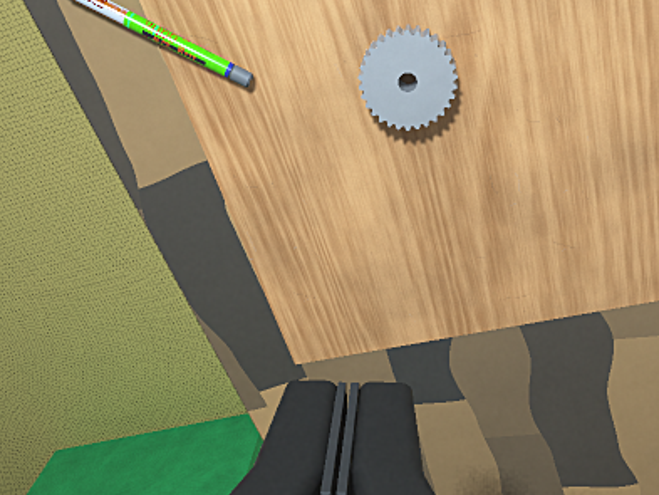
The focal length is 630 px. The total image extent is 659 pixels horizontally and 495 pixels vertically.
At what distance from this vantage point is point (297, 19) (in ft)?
1.068

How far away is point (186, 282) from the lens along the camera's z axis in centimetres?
41.6

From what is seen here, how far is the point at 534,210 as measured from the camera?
1.174 feet

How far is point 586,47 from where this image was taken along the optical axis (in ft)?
1.020

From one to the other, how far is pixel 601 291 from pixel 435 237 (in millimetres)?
110

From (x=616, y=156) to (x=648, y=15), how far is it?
0.242ft

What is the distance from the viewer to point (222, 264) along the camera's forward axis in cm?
40.6

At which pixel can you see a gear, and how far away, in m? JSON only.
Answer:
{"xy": [408, 96], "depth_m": 0.320}

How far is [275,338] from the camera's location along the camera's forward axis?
430 mm

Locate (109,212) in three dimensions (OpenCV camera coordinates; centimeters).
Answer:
(-42.6, -6.8, 127.6)

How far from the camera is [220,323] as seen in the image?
0.429m

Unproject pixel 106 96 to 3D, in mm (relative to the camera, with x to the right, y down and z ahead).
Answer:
(-122, -83, 361)

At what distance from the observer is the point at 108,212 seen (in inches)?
50.25

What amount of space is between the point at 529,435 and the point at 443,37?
0.287 metres

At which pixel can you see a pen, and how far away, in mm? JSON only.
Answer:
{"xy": [151, 31], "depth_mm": 331}
